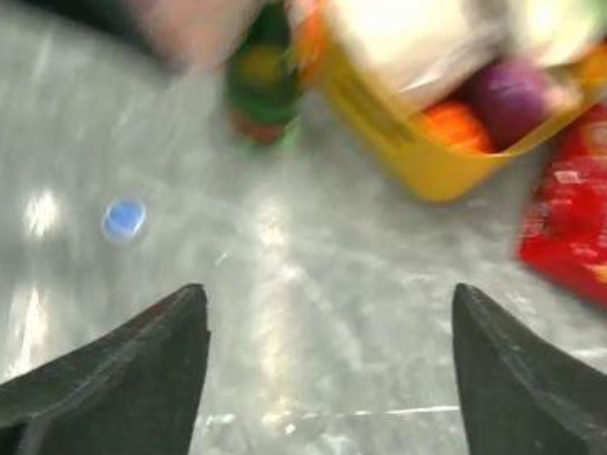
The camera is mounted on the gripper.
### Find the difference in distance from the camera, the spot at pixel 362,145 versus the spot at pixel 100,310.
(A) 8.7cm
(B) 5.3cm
(A)

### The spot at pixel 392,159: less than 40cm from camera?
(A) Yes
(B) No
(B)

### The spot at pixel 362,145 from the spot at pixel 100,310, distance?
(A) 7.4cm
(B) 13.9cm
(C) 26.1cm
(C)

